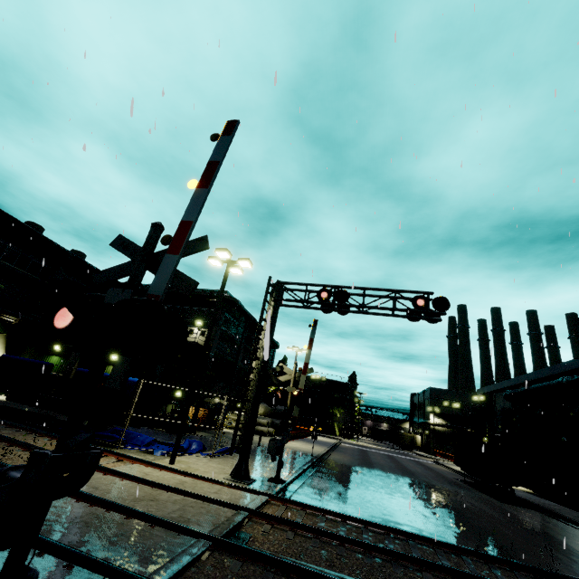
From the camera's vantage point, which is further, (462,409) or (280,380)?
(462,409)

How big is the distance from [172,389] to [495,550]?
2420 cm

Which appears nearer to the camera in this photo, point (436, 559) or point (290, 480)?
point (436, 559)

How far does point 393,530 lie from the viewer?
9078 millimetres

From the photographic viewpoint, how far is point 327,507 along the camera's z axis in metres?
11.3

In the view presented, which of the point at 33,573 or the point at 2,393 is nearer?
the point at 33,573

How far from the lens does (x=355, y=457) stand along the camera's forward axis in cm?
3184

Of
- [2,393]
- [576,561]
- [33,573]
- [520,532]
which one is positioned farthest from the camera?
[2,393]

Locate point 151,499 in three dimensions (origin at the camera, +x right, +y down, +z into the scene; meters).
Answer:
(-3.77, 5.75, 7.91)

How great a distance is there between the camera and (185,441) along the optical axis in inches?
627

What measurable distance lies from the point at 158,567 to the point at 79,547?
1503mm

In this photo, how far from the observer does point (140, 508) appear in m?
7.20

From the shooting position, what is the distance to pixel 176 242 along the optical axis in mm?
4371

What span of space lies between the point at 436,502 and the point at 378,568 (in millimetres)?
12243

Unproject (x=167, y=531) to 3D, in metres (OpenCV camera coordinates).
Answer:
(-2.65, 5.27, 6.30)

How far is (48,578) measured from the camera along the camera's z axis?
13.8ft

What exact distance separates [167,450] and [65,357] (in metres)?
18.7

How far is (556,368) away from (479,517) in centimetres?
1790

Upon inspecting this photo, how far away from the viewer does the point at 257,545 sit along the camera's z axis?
7.05 metres

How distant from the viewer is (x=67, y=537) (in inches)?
210

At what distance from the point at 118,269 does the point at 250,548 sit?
6.11 m

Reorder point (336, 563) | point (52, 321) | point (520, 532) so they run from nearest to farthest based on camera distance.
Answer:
point (52, 321), point (336, 563), point (520, 532)

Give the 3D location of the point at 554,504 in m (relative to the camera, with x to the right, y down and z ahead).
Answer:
(20.40, 16.56, 22.31)
